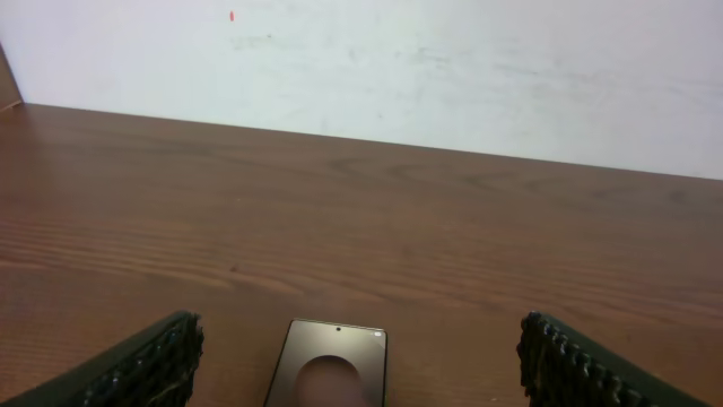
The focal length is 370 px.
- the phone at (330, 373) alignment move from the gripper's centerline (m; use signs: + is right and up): (-0.02, -0.15)
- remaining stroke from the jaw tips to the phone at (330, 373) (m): 0.11
